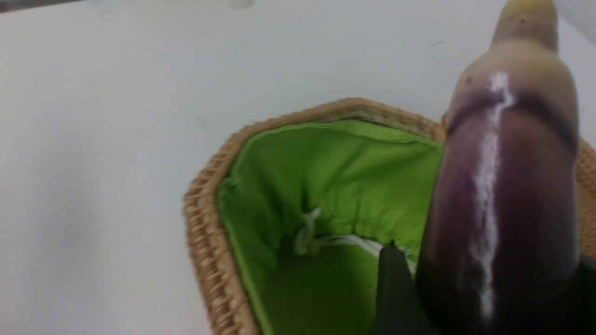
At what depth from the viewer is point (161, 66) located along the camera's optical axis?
486 millimetres

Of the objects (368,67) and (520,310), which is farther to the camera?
(368,67)

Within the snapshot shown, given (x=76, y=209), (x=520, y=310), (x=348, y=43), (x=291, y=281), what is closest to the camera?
(x=520, y=310)

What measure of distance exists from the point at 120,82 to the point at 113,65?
31 millimetres

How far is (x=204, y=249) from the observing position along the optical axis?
21.9 centimetres

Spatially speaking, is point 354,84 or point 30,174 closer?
point 30,174

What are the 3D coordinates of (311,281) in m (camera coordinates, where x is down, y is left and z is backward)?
(0.077, -0.003, -0.305)

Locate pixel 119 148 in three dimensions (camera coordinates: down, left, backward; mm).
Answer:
(-26, 181, -411)

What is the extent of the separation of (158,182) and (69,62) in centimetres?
21.5

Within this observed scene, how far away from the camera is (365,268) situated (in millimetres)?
312

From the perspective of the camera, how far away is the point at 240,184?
0.252 meters

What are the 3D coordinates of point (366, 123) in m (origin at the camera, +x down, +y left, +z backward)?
(-0.035, -0.040, -0.280)

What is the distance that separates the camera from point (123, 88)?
0.462m

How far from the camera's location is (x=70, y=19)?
1.751ft

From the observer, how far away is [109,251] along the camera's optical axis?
1.134ft

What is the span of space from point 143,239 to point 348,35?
344 millimetres

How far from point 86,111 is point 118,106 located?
3.2cm

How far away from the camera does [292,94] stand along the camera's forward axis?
463 millimetres

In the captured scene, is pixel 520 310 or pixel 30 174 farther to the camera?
pixel 30 174

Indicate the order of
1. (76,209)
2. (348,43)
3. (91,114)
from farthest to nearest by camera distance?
(348,43), (91,114), (76,209)

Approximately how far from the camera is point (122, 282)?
33.0 cm

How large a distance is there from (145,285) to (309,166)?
0.524 ft

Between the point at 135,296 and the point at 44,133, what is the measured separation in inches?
8.24
